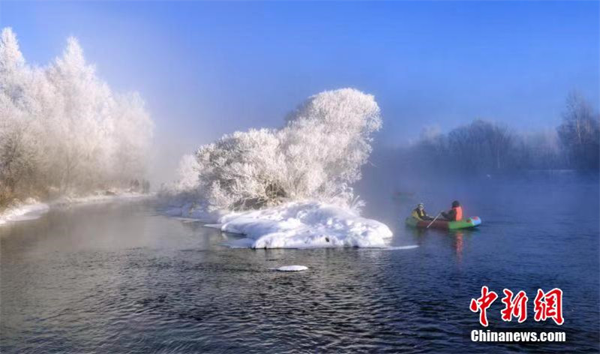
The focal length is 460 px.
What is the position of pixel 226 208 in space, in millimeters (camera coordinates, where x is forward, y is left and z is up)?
(43188, 6984, -2943)

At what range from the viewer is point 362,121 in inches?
2115

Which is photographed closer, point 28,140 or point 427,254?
point 427,254

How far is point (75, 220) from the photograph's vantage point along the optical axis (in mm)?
46562

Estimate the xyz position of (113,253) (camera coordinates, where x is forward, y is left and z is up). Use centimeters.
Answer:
(2747, 1121, -458)

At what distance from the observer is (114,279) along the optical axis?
2092 centimetres

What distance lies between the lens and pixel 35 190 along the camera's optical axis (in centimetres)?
5812

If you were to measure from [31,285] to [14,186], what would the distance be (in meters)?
36.5

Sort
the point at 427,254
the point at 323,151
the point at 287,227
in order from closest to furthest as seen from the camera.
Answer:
1. the point at 427,254
2. the point at 287,227
3. the point at 323,151

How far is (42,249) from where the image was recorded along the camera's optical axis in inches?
1128

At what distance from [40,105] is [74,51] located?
1163 cm

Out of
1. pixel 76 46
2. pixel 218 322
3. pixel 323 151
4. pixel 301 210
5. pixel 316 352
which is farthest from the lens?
pixel 76 46

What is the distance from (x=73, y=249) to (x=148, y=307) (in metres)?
15.1

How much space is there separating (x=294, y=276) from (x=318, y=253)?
17.7 ft

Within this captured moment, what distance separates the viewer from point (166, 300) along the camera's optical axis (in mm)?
17562

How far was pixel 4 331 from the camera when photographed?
14672 mm

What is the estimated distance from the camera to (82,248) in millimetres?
29266

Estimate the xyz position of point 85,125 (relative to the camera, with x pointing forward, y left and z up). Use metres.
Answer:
(70.81, 33.31, 7.96)

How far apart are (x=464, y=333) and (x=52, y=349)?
12.0 metres

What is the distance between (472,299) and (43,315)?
15362 mm

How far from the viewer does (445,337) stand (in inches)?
531

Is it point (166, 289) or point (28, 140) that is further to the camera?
point (28, 140)

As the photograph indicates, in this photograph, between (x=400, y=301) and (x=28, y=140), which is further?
(x=28, y=140)
